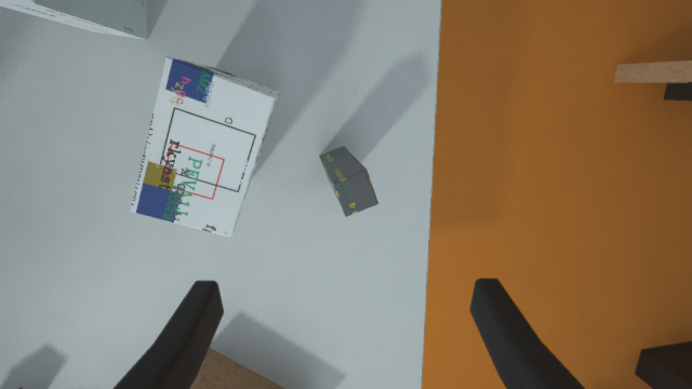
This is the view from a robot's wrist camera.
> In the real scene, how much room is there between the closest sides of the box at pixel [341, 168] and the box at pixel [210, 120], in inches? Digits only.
1.9
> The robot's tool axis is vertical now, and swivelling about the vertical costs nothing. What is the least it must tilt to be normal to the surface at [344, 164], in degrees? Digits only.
90
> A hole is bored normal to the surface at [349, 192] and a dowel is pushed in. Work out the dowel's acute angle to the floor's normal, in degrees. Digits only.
0
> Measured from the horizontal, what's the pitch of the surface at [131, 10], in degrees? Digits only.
90
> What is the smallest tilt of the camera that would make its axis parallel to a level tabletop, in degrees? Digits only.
70
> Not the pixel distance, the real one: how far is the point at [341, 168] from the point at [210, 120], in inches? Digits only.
4.0
